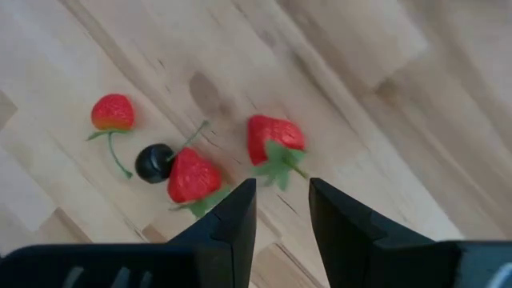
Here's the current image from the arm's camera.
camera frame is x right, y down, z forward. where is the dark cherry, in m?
(-0.064, 0.012, 0.157)
